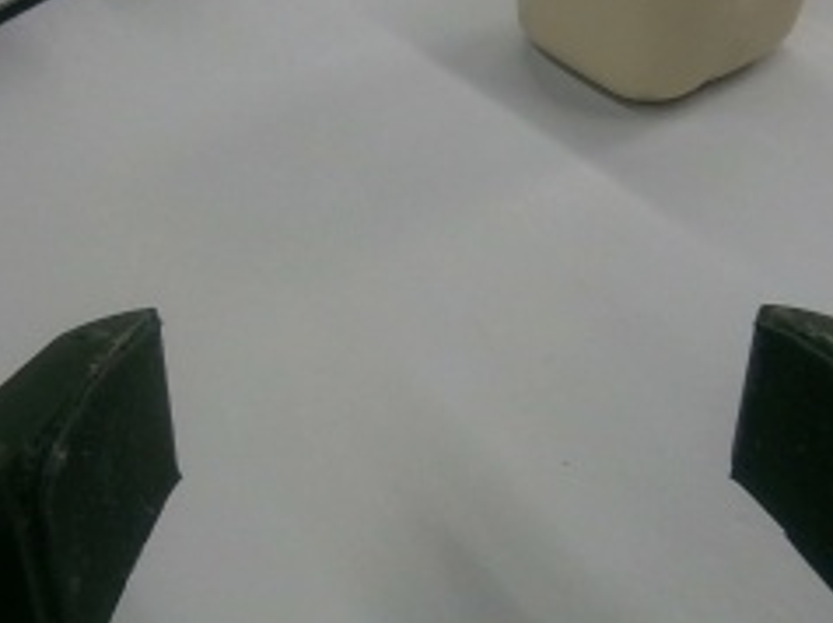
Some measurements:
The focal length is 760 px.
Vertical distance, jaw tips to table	6.6 centimetres
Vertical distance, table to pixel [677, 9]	3.6 centimetres
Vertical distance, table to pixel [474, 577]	0.0 centimetres
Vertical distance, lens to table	15.9 centimetres
